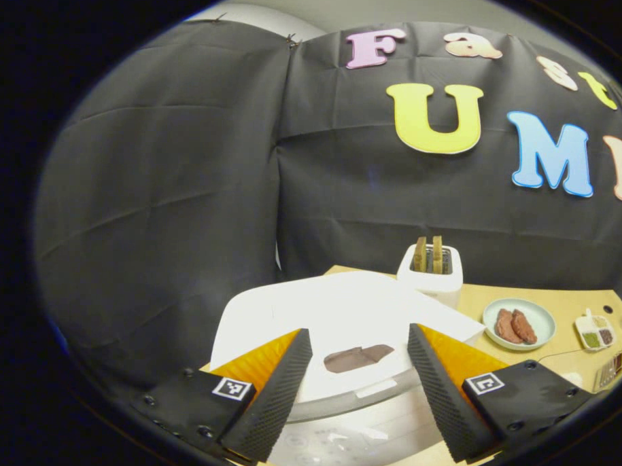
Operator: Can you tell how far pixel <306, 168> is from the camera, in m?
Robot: 0.925 m.
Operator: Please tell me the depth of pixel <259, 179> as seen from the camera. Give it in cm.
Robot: 96.8 cm.
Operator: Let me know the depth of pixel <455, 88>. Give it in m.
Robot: 0.473 m.
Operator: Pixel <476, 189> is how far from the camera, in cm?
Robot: 55.1 cm.
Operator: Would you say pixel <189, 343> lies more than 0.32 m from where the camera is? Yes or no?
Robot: Yes.
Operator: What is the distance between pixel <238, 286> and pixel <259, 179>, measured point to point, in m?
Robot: 0.562 m.
